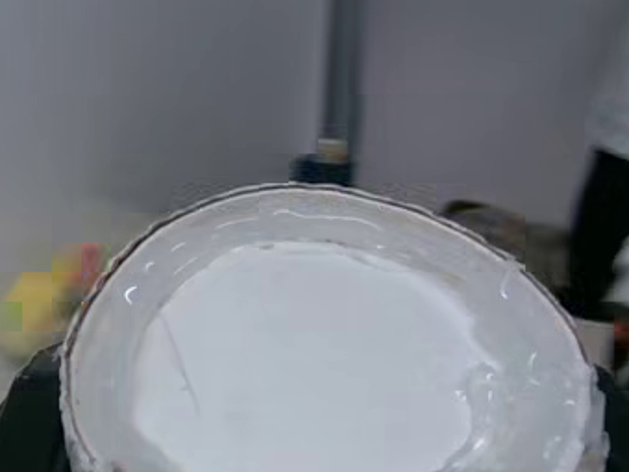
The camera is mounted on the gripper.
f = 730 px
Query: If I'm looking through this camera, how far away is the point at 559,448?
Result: 65 mm
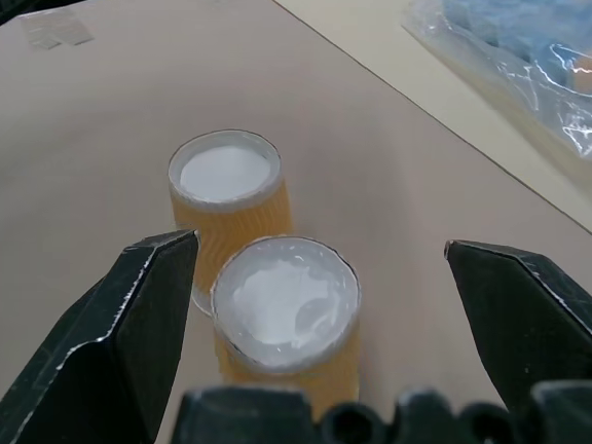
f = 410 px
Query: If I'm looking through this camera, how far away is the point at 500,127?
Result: 347 mm
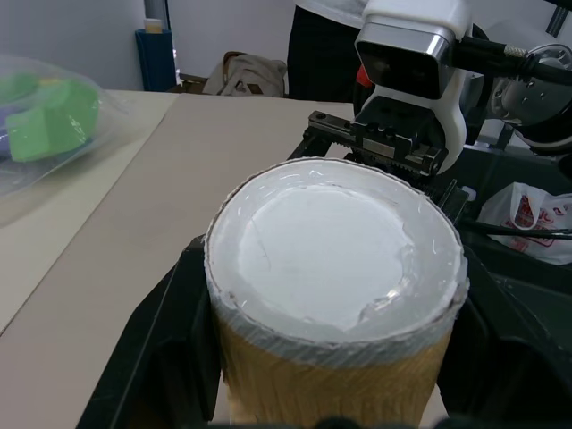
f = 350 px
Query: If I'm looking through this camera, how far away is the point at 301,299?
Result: 61 mm
